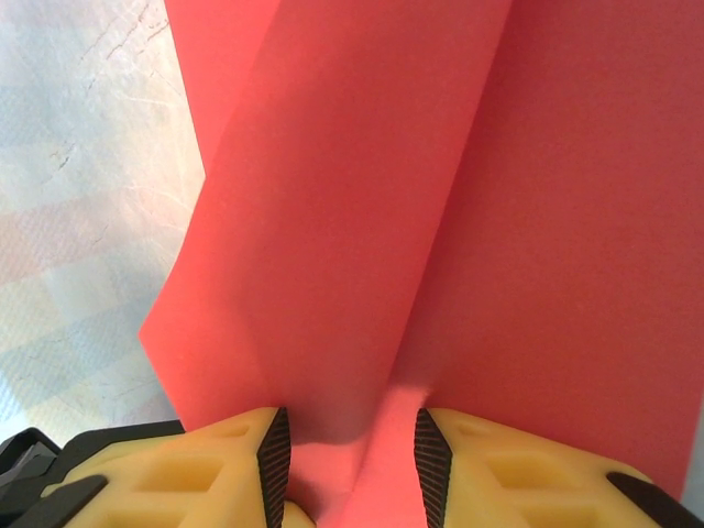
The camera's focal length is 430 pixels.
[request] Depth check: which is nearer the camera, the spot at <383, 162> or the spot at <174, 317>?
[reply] The spot at <383, 162>.
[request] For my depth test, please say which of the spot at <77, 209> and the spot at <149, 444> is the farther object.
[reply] The spot at <77, 209>.
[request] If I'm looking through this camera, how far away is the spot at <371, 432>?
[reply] 9.1 centimetres.
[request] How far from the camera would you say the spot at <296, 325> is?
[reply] 8.3 centimetres.
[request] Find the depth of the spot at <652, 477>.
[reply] 6.7 centimetres.
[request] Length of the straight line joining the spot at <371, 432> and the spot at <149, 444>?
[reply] 6.7 centimetres.
